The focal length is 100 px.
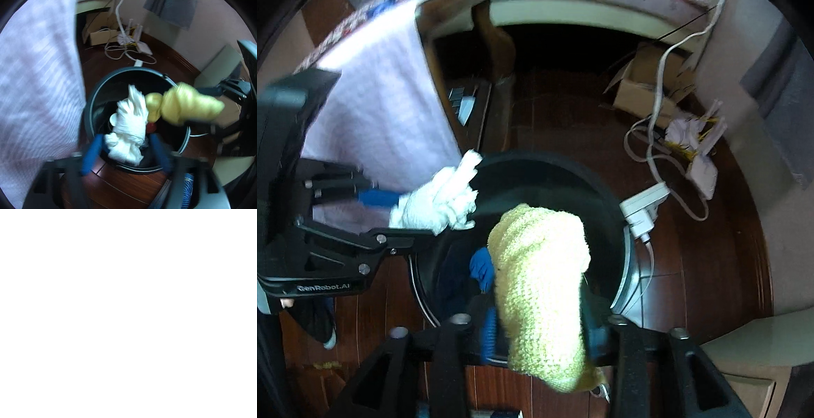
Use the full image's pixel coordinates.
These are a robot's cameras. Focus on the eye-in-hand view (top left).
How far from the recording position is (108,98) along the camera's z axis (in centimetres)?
26.8

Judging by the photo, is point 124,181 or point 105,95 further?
point 124,181

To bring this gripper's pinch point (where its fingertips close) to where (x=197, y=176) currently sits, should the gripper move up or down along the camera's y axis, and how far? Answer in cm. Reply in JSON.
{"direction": "down", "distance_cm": 1.6}

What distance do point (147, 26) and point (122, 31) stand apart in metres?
0.210

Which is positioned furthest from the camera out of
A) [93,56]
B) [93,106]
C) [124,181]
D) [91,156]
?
[93,56]

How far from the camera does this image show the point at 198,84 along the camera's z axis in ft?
1.716

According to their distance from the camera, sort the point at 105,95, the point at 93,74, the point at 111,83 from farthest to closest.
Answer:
the point at 93,74, the point at 105,95, the point at 111,83

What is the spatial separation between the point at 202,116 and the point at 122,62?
0.543 metres

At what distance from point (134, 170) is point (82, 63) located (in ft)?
1.947

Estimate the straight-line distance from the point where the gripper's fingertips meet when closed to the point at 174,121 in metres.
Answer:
0.074

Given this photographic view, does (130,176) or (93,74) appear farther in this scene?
(93,74)

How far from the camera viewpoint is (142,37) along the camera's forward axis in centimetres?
65.4

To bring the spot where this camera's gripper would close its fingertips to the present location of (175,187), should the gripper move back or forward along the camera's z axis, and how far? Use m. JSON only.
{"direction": "back", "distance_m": 0.091}

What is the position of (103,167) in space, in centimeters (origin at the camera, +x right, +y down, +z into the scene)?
(-9.2, 23.5, 34.3)

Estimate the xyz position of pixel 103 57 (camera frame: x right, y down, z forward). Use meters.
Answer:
(-0.137, -0.327, 0.542)

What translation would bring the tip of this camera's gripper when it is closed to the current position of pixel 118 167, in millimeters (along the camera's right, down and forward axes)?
(-10, 57, 7)

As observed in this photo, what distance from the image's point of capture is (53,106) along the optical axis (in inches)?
3.06

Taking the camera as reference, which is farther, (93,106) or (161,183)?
(161,183)

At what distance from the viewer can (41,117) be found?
0.216 feet

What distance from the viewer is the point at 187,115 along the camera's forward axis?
0.370 ft

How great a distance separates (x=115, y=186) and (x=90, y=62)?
2.179 ft

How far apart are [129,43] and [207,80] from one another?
574mm

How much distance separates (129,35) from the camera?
2.104ft

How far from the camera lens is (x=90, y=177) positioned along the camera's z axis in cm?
31.8

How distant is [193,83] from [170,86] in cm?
57.8

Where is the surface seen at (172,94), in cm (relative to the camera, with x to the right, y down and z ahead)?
(6.4, -2.0, 12.4)

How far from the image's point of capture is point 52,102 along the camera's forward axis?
0.238 ft
